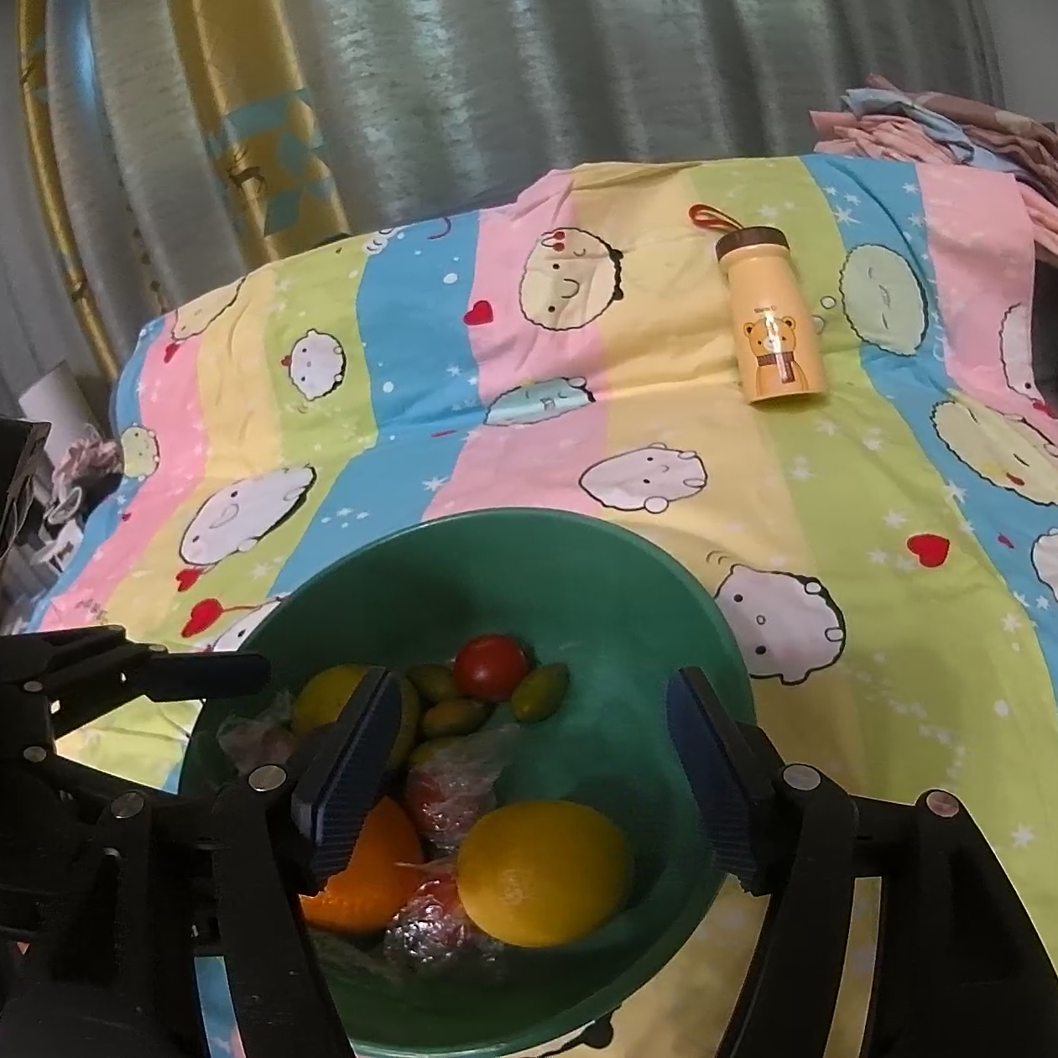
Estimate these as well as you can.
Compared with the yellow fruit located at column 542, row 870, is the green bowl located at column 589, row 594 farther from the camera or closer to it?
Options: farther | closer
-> farther
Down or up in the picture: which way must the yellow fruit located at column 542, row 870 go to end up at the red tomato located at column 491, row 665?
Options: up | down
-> up
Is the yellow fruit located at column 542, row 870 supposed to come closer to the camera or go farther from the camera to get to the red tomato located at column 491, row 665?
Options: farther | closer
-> farther
